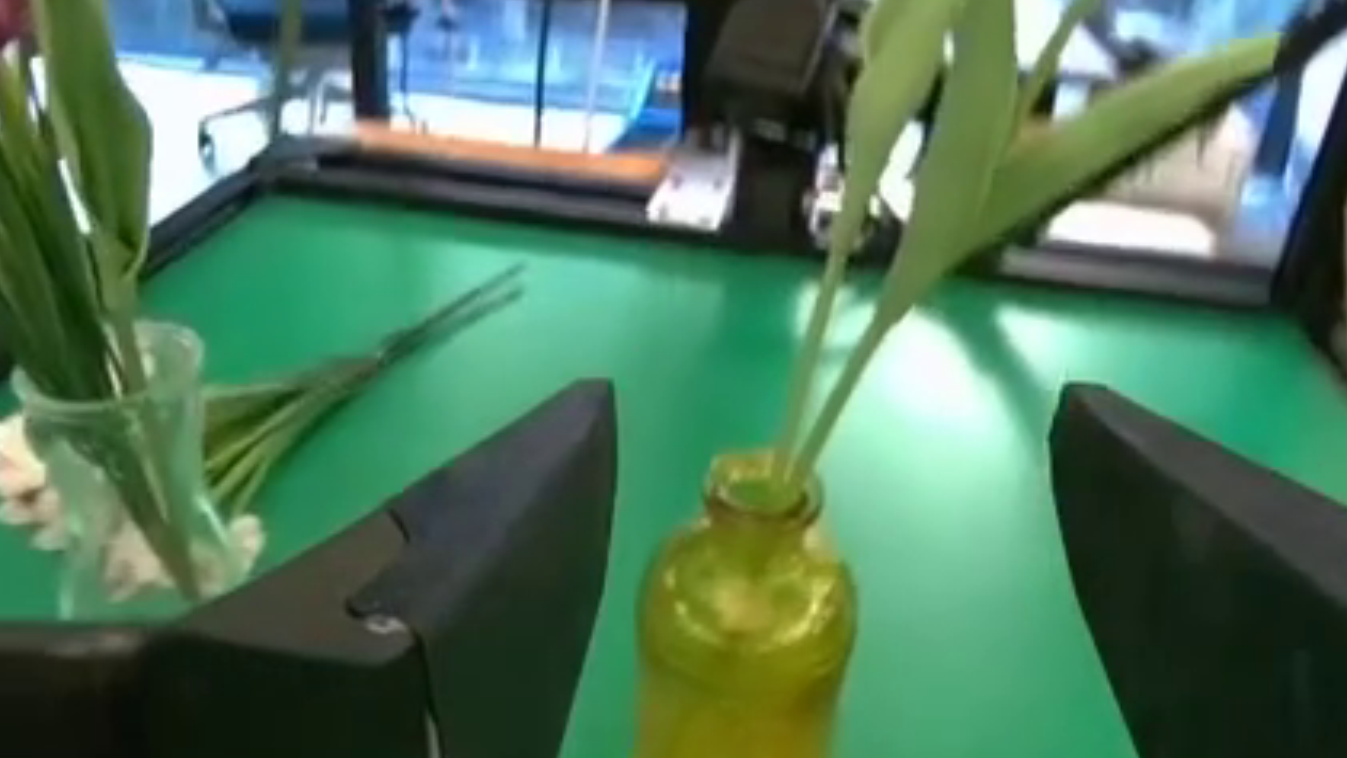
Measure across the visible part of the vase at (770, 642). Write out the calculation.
Real size ≈ 5.9 cm
Edge pixels: (639, 636), (853, 647)
Size in pixels = √((853 − 639)² + (647 − 636)²) = 214 px
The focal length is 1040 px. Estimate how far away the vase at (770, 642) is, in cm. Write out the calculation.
Depth = focal length × real size / size in pixels = 1040 × 5.9 / 214 = 28.7 cm
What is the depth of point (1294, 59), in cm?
60.7
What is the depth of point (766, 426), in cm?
53.0
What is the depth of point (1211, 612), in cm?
7.6
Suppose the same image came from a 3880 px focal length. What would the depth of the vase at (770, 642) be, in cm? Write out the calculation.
Depth = focal length × real size / size in pixels = 3880 × 5.9 / 214 = 107.0 cm
